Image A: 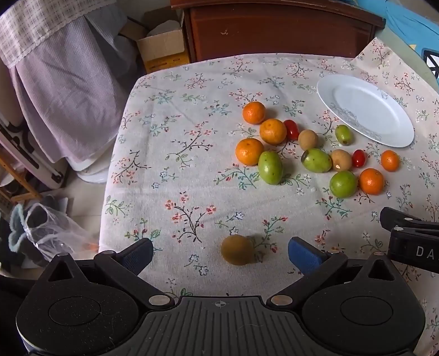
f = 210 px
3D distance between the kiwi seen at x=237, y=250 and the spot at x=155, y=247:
8.5 centimeters
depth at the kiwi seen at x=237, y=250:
16.8 centimeters
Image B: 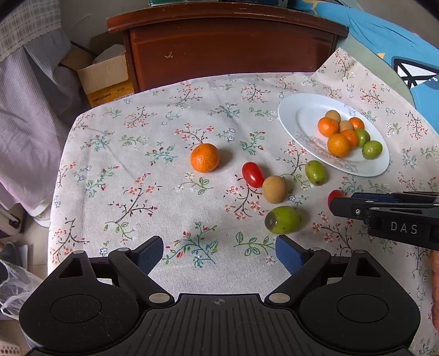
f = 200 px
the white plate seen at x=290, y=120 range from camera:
28.6 centimeters
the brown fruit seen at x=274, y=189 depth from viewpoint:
20.0 centimeters
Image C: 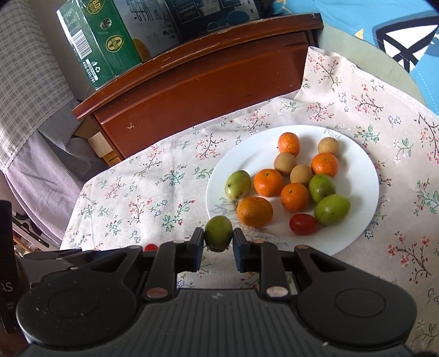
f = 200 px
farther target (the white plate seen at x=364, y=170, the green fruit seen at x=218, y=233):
the white plate
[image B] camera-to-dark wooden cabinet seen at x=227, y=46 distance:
31.6 centimeters
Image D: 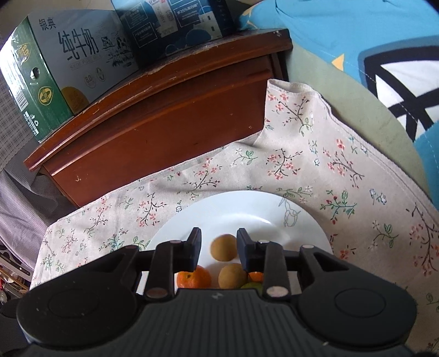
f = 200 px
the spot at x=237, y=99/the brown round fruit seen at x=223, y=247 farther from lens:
the spot at x=237, y=99
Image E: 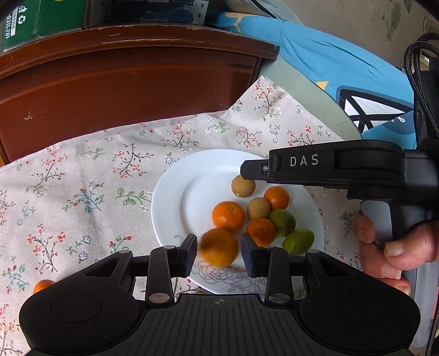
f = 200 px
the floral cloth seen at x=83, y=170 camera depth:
22.0 centimeters
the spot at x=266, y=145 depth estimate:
34.8 centimeters
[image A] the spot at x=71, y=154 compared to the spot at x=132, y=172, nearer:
the spot at x=132, y=172
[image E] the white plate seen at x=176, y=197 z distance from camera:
22.3 centimeters
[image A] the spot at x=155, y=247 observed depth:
19.4 centimeters
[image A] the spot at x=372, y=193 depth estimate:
19.9 centimeters
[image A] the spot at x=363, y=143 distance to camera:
25.2 centimeters
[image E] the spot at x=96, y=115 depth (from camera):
24.1 centimeters
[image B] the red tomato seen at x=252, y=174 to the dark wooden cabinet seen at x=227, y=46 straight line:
27.2 centimeters
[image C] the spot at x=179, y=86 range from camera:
32.8 centimeters
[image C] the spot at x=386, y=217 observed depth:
15.1 centimeters
